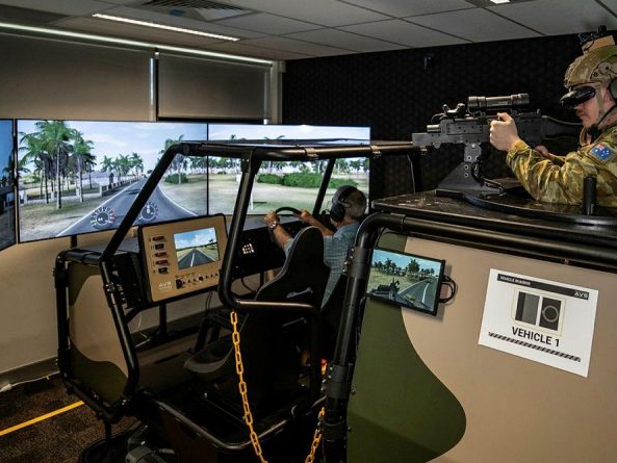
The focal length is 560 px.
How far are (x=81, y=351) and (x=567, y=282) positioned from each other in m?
2.45

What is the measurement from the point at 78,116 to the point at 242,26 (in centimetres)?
136

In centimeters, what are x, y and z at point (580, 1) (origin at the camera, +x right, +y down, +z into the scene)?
(125, -106, 257)

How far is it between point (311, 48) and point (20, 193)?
244 centimetres

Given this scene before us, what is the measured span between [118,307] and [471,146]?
5.45ft

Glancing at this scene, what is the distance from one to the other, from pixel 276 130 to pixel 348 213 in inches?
67.4

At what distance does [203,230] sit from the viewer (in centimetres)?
316

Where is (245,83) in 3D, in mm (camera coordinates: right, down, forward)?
(-582, -1353, 5084)

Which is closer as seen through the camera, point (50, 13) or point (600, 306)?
point (600, 306)

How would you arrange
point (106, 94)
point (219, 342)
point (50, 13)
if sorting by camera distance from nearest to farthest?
point (219, 342)
point (50, 13)
point (106, 94)

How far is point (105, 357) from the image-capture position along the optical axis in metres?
2.63

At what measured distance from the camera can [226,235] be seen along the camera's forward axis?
3286mm

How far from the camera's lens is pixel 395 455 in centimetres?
120

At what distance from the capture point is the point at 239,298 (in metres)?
2.24

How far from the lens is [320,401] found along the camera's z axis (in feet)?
8.27

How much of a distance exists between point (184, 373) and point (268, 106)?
305 centimetres

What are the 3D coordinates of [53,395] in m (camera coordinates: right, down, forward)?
(-1.58, 1.02, 3.43)

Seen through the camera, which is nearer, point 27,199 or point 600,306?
point 600,306

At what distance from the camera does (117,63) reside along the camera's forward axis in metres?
4.07

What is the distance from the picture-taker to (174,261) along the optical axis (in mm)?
3012

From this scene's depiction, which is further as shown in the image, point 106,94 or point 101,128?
point 106,94

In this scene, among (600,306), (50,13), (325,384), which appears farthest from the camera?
(50,13)

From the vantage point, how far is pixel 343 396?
1.30 m
